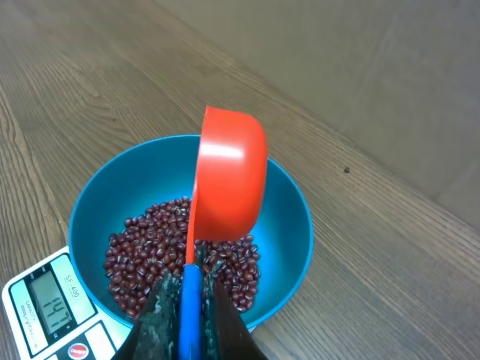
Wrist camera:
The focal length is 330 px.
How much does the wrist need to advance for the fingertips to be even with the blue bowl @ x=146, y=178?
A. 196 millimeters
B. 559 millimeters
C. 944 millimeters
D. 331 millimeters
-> A
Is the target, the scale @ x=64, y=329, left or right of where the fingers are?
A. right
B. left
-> B
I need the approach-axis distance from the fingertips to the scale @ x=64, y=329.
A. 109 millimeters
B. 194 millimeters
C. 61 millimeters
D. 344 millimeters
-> A
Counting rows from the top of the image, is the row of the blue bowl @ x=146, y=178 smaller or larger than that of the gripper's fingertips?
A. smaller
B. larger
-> A
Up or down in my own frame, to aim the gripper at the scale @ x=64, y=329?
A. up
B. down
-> B
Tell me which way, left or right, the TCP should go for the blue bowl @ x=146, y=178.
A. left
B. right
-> A
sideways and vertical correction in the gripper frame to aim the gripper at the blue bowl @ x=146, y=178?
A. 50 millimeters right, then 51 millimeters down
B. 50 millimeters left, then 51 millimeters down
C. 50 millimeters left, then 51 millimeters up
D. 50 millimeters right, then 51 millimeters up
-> B
